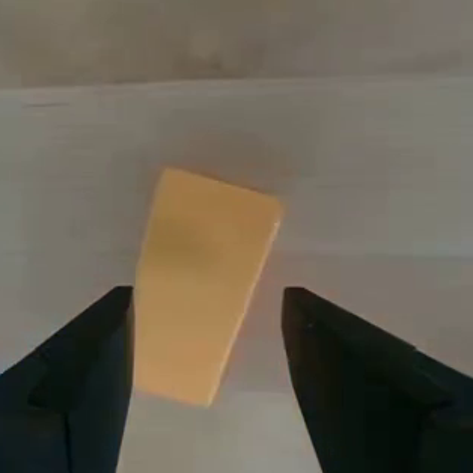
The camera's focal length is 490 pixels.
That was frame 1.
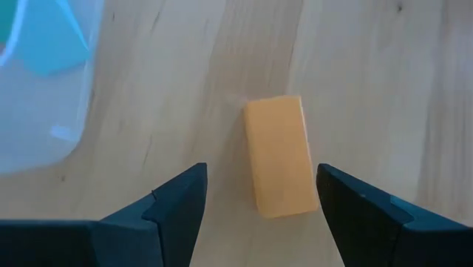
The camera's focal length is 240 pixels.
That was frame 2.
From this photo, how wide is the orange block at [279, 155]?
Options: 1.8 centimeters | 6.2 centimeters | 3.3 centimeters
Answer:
3.3 centimeters
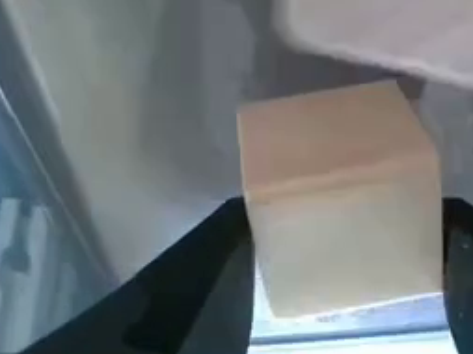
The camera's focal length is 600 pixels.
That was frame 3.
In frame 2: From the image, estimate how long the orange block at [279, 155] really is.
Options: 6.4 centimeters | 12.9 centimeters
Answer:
6.4 centimeters
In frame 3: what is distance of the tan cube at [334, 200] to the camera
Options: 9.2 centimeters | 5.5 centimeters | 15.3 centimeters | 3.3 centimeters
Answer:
9.2 centimeters
